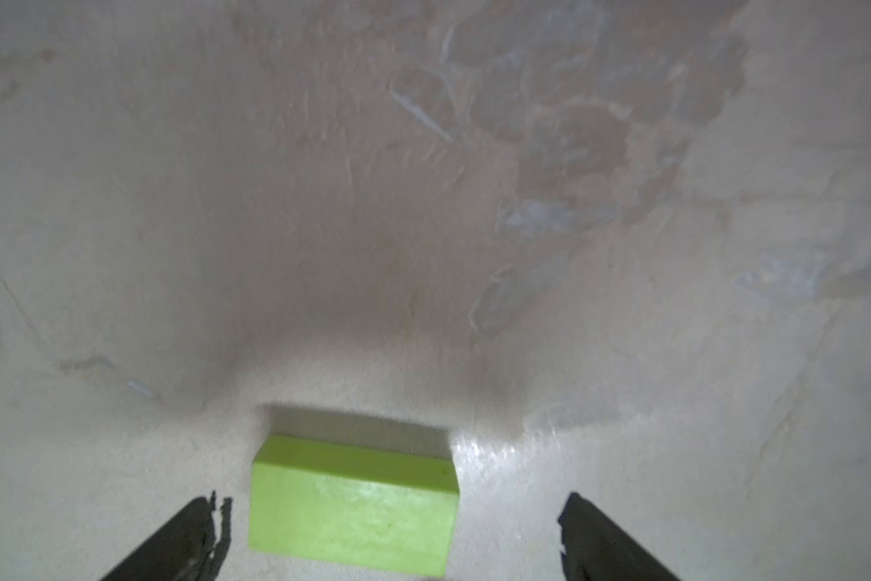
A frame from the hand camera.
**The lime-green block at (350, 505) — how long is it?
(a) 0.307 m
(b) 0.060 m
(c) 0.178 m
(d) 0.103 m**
b

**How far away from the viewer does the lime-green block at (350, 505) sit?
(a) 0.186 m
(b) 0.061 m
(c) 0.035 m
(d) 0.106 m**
d

